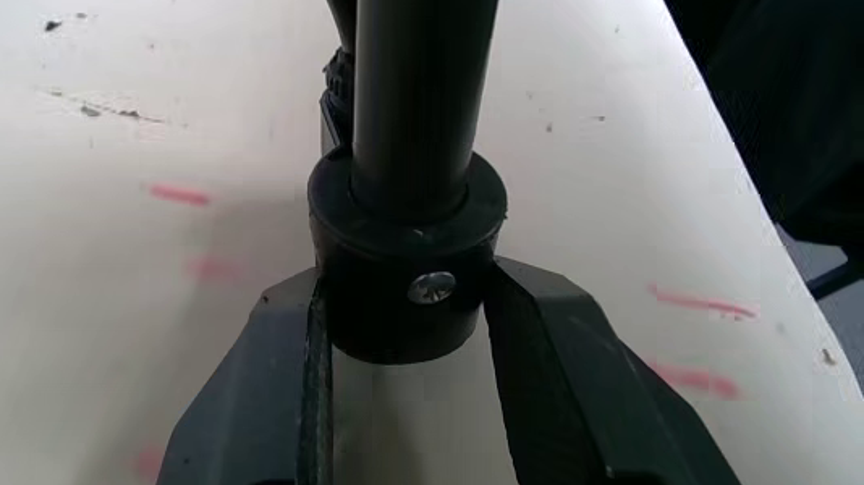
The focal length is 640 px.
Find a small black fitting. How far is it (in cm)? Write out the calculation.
Location: (402, 283)
Edge pixels: (317, 253), (492, 262)
Apparent size = sqrt((492 - 317)**2 + (262 - 253)**2) = 175 px
True size ~ 2.4 cm
Distance = focal length * true size / apparent size = 640 * 2.4 / 175 = 8.8 cm
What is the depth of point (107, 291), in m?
0.112
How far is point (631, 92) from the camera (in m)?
0.181
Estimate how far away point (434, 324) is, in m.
0.091
